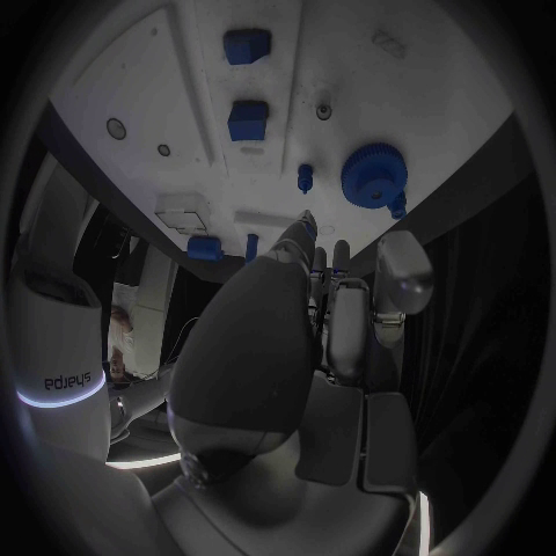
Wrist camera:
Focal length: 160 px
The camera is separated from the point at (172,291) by 56.9 in.
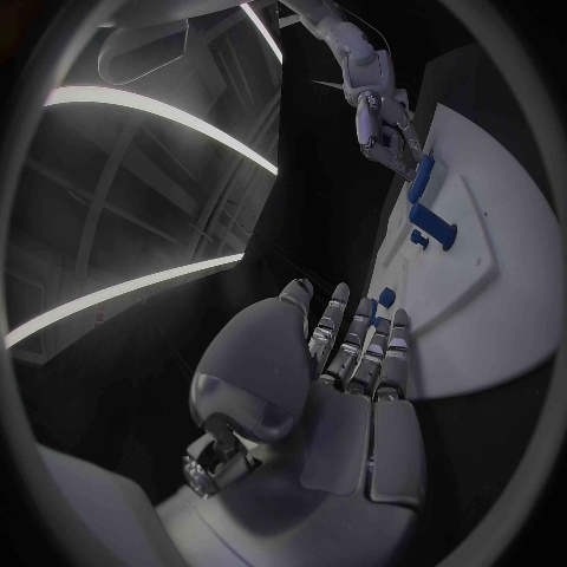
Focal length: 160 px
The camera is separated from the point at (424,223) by 3.6 in.
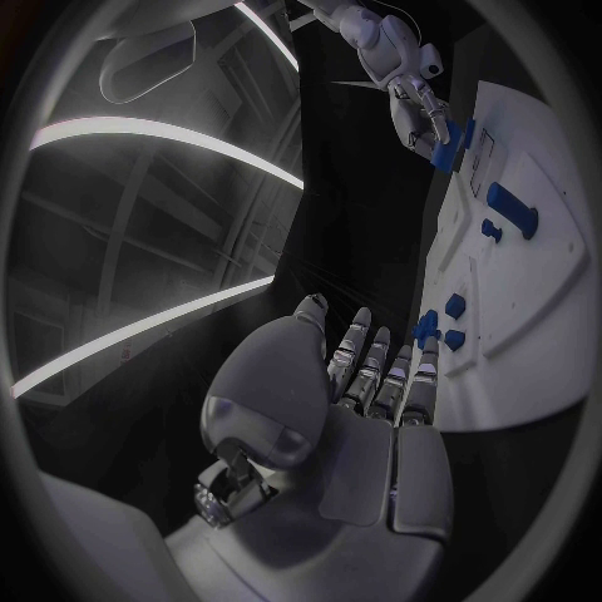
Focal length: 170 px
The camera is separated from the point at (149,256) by 67.9 in.
